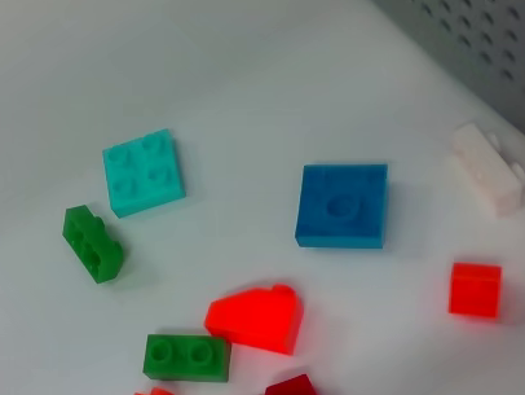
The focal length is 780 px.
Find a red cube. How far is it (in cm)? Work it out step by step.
Position in the image: (476, 282)
Edges: (472, 316), (478, 264)
Apparent size = sqrt((478 - 472)^2 + (316 - 264)^2) = 52 px
Actual size: about 1.8 cm
Distance = focal length * actual size / apparent size = 780 * 1.8 / 52 = 27.0 cm
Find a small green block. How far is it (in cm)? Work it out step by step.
Position in the image: (173, 358)
Edges: (145, 356), (229, 359)
Apparent size = sqrt((229 - 145)^2 + (359 - 356)^2) = 84 px
Actual size: about 3.2 cm
Distance = focal length * actual size / apparent size = 780 * 3.2 / 84 = 29.7 cm
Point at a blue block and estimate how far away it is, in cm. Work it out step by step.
Position in the image: (343, 198)
Edges: (299, 206), (385, 206)
Apparent size = 385 - 299 = 86 px
Actual size: about 3.2 cm
Distance = focal length * actual size / apparent size = 780 * 3.2 / 86 = 29.0 cm
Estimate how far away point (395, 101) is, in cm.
32.2
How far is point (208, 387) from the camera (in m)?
0.30
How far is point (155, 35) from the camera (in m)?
0.38
